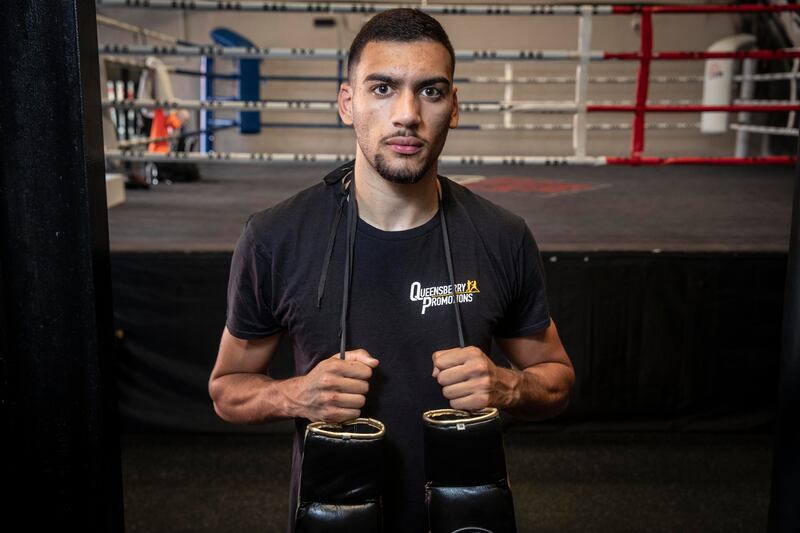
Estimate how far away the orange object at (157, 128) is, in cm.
571.9
